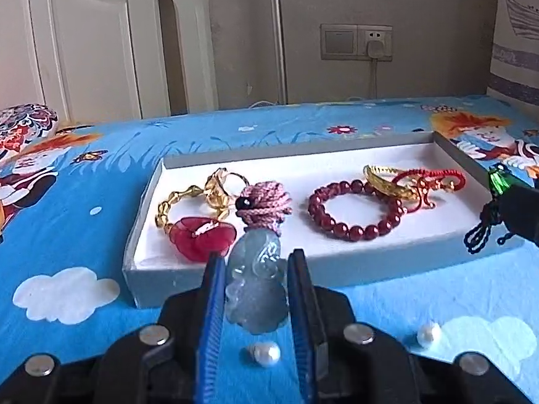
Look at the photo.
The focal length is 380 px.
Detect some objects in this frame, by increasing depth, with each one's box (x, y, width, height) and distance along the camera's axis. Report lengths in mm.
white pearl bead: [416, 322, 26, 27]; 177 mm
white pearl bead: [247, 342, 34, 26]; 180 mm
shallow gray box: [123, 132, 400, 176]; 221 mm
red heart-shaped object: [169, 216, 67, 47]; 254 mm
red string bracelet: [392, 168, 74, 43]; 292 mm
dark red bead bracelet: [307, 179, 98, 63]; 294 mm
gold bracelet: [363, 165, 56, 37]; 314 mm
gold bracelet: [155, 168, 95, 66]; 320 mm

